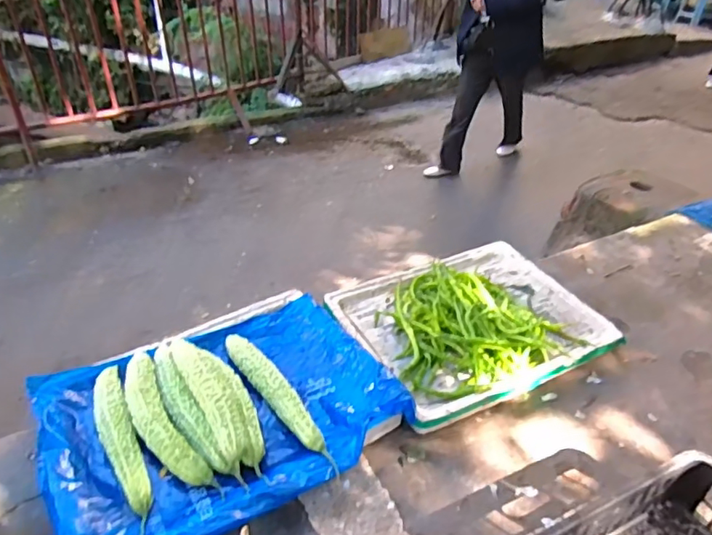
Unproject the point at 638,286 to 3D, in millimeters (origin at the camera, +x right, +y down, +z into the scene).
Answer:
(779, 53, 1485)

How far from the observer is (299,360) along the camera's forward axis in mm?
1171

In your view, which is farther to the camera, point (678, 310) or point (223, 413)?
point (678, 310)

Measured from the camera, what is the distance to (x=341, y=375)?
3.581ft

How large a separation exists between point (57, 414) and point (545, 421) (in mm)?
954

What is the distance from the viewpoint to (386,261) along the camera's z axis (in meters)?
2.607

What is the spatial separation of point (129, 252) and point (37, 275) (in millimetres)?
427

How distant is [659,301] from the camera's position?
1.429 metres

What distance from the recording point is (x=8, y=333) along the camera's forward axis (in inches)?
79.09

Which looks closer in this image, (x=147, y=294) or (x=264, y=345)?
(x=264, y=345)

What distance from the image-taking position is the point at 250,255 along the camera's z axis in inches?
101.04

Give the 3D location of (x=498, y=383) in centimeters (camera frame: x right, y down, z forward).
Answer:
(29.7, 24.1, 112.0)

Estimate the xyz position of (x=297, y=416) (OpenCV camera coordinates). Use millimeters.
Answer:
(-107, 272, 985)

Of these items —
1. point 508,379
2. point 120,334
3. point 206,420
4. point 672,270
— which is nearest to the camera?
point 206,420

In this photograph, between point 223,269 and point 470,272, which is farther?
point 223,269

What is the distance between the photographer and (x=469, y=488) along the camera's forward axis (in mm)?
984

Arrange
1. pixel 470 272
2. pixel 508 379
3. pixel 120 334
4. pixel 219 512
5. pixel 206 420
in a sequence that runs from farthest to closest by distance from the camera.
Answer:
1. pixel 120 334
2. pixel 470 272
3. pixel 508 379
4. pixel 206 420
5. pixel 219 512

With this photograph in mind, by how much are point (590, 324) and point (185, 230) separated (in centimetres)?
210.7

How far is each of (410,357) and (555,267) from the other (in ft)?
2.103

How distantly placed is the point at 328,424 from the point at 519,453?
0.378m

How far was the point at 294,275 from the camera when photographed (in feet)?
8.208

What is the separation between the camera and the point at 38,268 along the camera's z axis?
7.771 feet

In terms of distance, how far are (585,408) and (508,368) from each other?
18.3 centimetres
